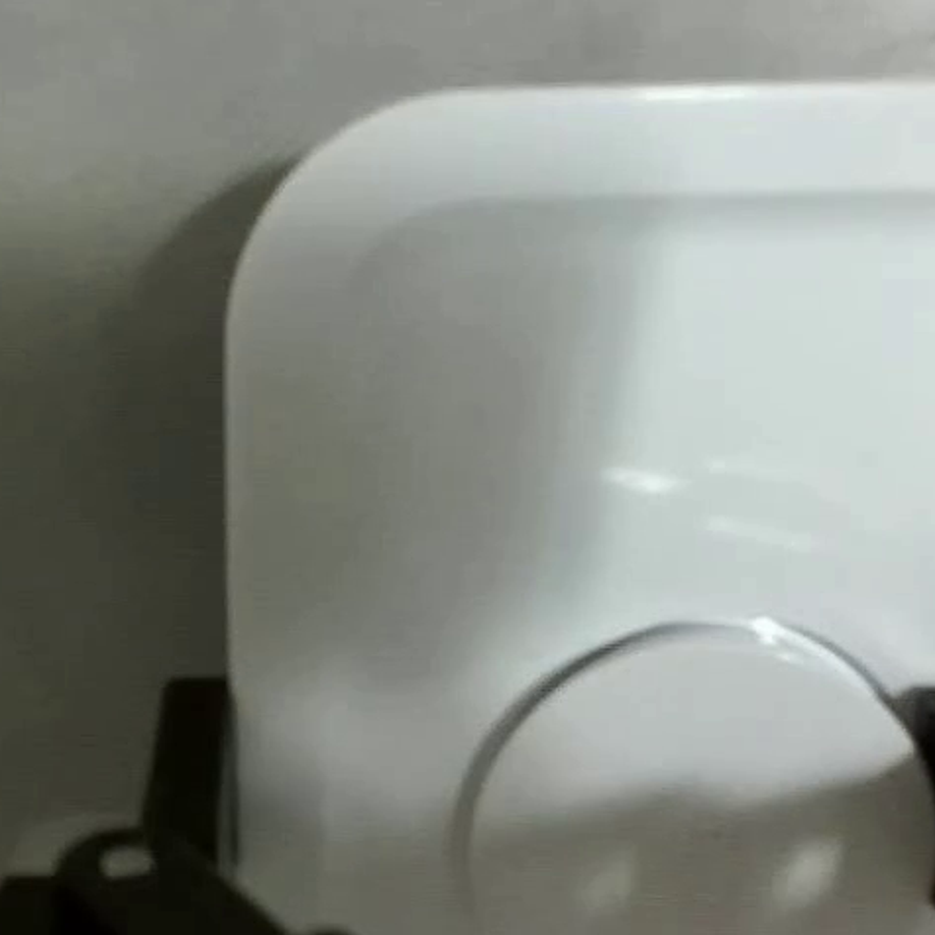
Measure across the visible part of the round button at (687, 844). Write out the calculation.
Physical size: about 5.3 cm
Edges: (487, 933), (913, 744)
Apparent size = sqrt((913 - 487)^2 + (933 - 744)^2) = 466 px
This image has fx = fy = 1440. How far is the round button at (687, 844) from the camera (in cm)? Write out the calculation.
Distance from the camera = focal length * physical size / apparent size = 1440 * 5.3 / 466 = 16.4 cm
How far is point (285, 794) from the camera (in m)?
0.167
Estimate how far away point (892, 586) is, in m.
0.161
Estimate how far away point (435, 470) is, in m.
0.158
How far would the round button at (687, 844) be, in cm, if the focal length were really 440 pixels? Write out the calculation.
Distance from the camera = focal length * physical size / apparent size = 440 * 5.3 / 466 = 5.0 cm
